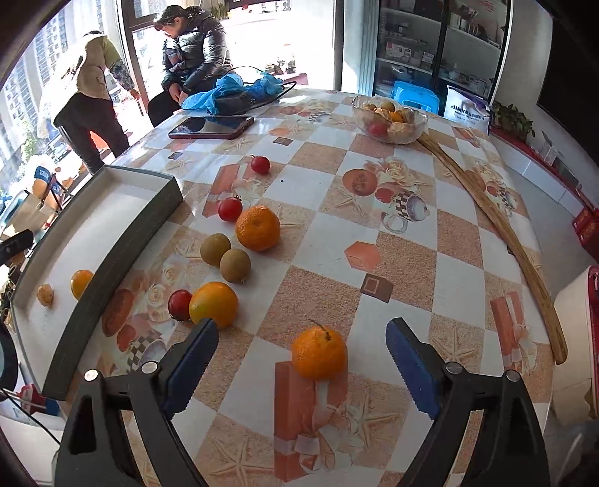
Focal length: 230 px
1. Width across the orange near [258, 225], please. Use cm. Round it. Digits only.
4
2. Tell me the distance from the camera to the orange near [258, 225]. Use cm. Round it. Digits only.
18
